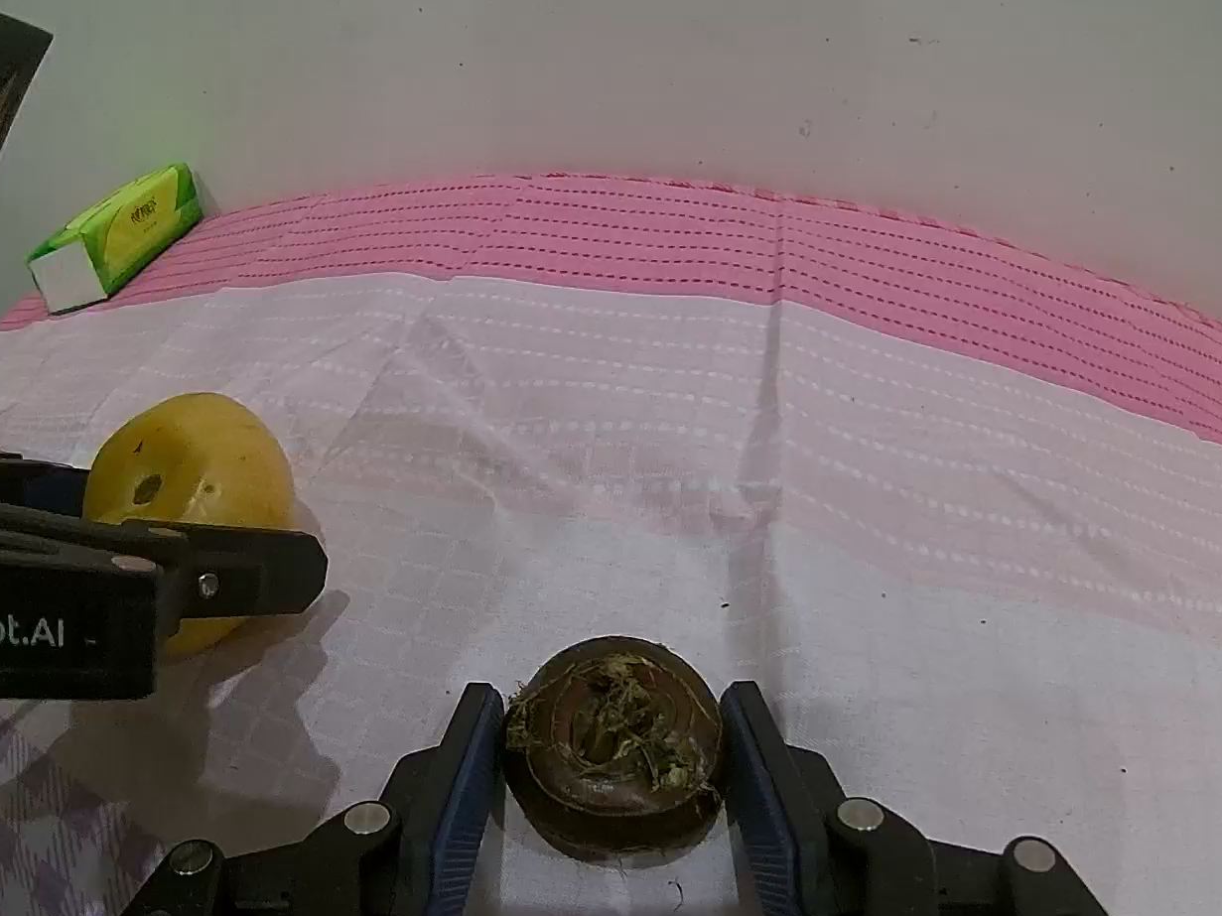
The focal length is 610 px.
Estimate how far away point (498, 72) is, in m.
0.29
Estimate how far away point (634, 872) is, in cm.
10.5
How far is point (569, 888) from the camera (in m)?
0.10
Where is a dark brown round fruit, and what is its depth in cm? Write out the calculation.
Position in the image: (613, 733)
Edges: (503, 760), (721, 731)
Size in the image = √((721 − 503)² + (760 − 731)²) = 220 px
Real size ≈ 3.8 cm
Distance = focal length × real size / size in the image = 610 × 3.8 / 220 = 10.5 cm
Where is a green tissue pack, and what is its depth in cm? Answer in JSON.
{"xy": [134, 223], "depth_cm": 31.1}
